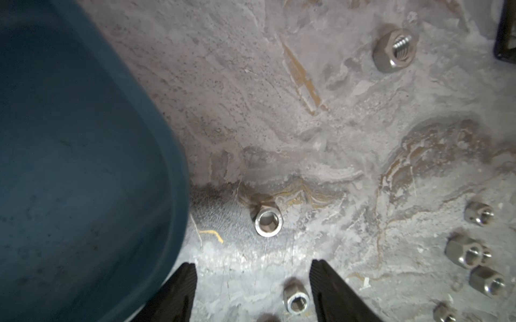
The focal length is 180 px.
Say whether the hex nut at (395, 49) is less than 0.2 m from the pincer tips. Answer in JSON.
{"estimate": true}
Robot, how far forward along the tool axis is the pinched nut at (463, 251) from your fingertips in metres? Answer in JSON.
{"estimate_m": 0.047}
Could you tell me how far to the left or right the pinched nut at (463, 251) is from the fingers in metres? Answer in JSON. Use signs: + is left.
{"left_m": -0.186}
